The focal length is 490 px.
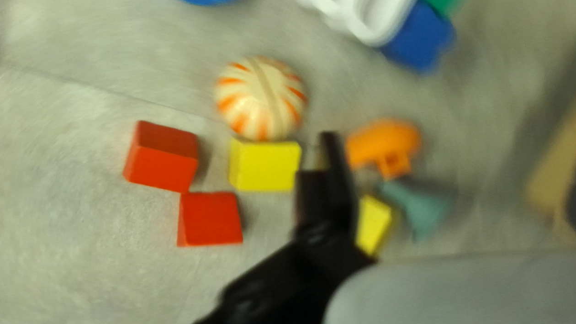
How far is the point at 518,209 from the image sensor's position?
0.458 meters

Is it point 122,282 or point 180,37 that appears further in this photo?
point 122,282

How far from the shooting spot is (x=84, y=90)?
0.983 feet

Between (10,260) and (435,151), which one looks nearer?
(10,260)

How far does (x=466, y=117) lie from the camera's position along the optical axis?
40.3 cm

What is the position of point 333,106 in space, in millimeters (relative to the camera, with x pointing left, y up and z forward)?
(-33, 41, 361)

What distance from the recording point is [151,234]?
350mm

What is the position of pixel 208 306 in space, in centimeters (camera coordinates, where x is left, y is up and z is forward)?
(6.3, -11.4, 38.8)

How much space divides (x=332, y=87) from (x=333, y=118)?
2.3 cm

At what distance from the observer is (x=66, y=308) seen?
349 millimetres

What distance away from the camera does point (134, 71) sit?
12.02 inches

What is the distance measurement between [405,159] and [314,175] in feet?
0.846

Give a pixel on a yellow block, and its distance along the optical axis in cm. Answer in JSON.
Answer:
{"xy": [265, 165], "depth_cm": 32.1}

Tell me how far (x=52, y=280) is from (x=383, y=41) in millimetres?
279

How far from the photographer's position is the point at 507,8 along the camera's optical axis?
38.0cm

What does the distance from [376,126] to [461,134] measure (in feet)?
0.293

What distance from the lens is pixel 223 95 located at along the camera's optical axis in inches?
11.77

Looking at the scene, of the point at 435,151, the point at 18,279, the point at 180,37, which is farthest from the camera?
the point at 435,151

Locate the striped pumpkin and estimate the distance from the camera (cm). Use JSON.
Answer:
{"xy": [261, 98], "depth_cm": 29.2}
